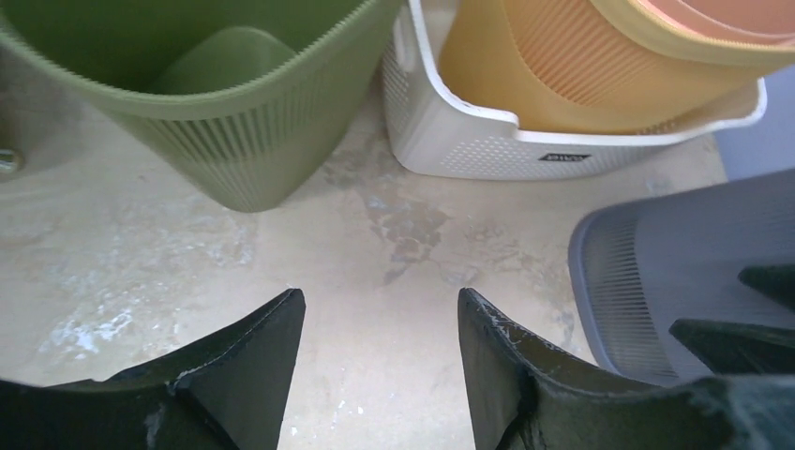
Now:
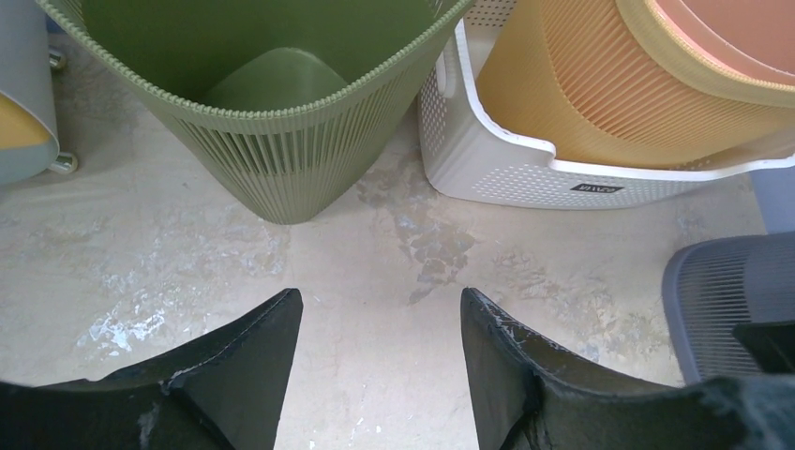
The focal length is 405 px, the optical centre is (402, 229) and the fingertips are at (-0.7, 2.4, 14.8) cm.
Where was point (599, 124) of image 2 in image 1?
[561, 91]
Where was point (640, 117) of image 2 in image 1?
[601, 83]
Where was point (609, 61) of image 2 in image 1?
[567, 26]
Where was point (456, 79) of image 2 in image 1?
[414, 51]
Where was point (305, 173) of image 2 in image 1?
[267, 157]
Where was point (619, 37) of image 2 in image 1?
[575, 2]
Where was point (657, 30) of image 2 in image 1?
out of view
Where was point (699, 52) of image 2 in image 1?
[655, 14]
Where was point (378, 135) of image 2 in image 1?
[335, 114]
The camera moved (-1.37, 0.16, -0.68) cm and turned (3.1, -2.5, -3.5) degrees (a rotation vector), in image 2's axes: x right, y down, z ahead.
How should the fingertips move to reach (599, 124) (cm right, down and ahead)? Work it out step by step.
Match in image 1: (561, 91)
Lens distortion: small, but there's too little parallax to triangulate reliably
Estimated depth ≈ 32.8 cm
Right of the camera ≈ 16.1 cm
Down from the camera ≈ -8.6 cm
From the fingertips = (right, down, depth) - fingertips = (16.1, -8.6, 32.8) - (-0.7, 2.4, 14.8) = (16.8, -11.0, 18.0) cm
Between the fingers? no
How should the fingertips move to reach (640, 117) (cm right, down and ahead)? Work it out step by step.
Match in image 1: (601, 83)
Lens distortion: small, but there's too little parallax to triangulate reliably
Estimated depth ≈ 30.2 cm
Right of the camera ≈ 17.9 cm
Down from the camera ≈ -8.4 cm
From the fingertips = (right, down, depth) - fingertips = (17.9, -8.4, 30.2) - (-0.7, 2.4, 14.8) = (18.6, -10.8, 15.4) cm
Between the fingers? no
